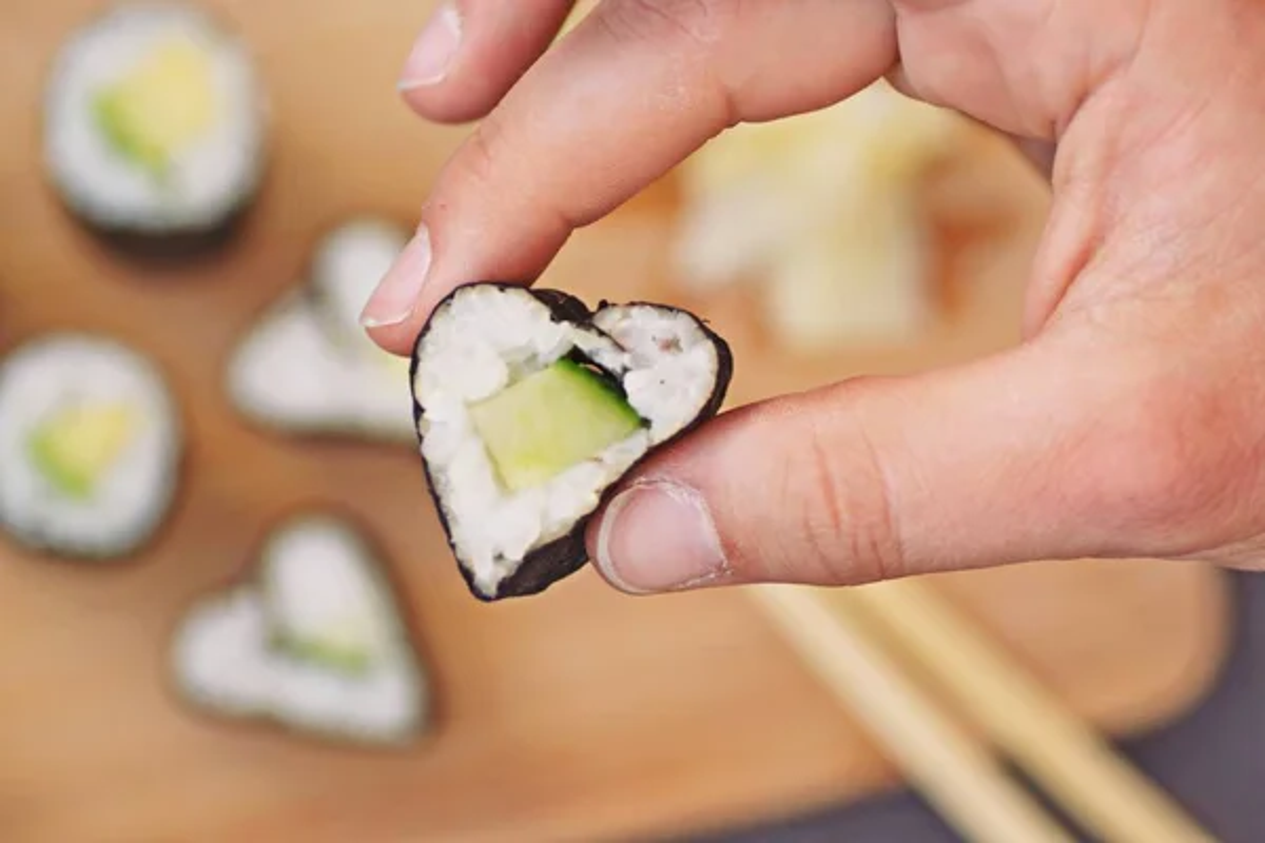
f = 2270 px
The cucumber filling at column 551, row 422 — depth, in centimetres? Digits only. -> 24.4
